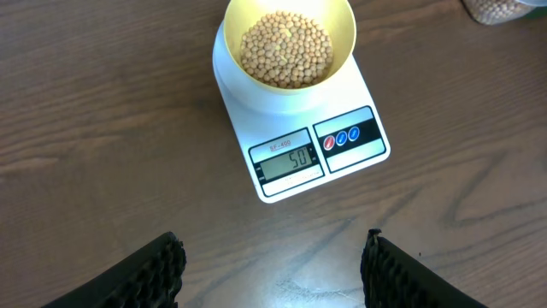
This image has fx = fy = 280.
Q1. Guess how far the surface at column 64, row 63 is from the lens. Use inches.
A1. 12.7 inches

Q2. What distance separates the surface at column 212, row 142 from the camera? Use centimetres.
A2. 31.2 centimetres

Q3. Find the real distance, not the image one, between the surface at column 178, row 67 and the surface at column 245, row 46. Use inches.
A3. 3.8 inches

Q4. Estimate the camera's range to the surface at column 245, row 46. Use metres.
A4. 0.277 metres

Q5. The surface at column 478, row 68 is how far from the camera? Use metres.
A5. 0.334 metres

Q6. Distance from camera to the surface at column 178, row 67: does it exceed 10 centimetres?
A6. Yes

